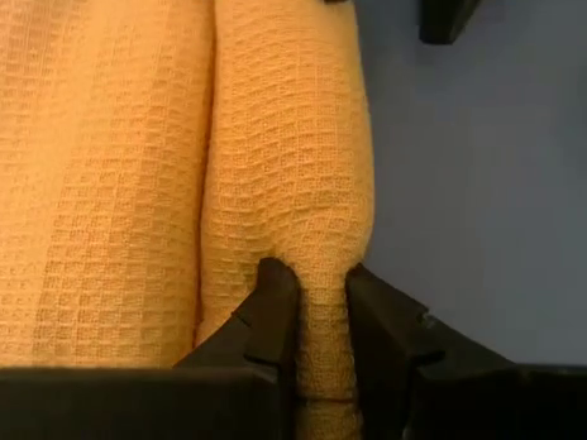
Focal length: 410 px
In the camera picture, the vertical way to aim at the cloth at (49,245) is up.
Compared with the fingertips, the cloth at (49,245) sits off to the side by 0.063m to the left.
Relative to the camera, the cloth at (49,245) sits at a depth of 0.095m.
